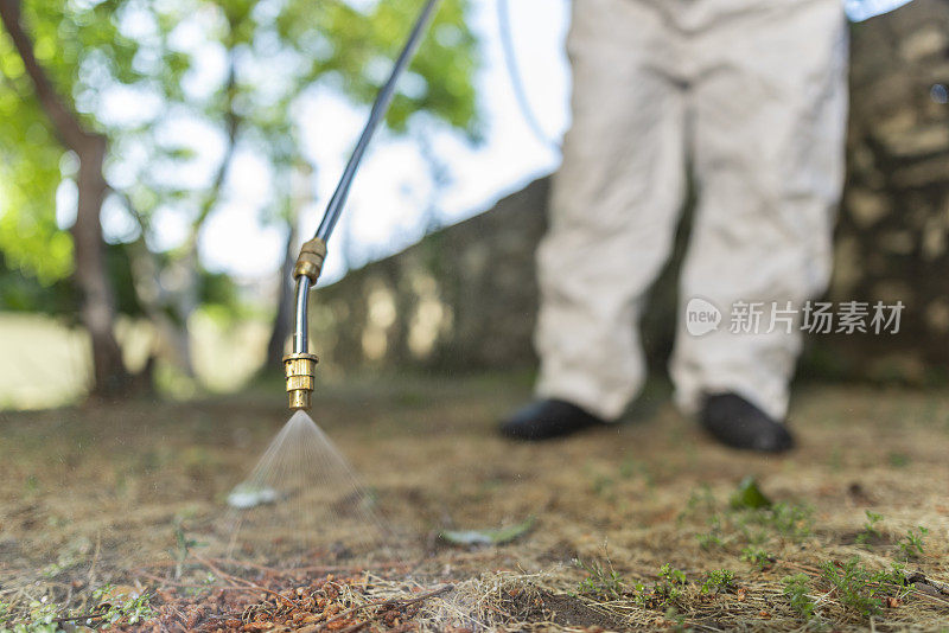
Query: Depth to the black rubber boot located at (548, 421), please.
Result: 126 centimeters.
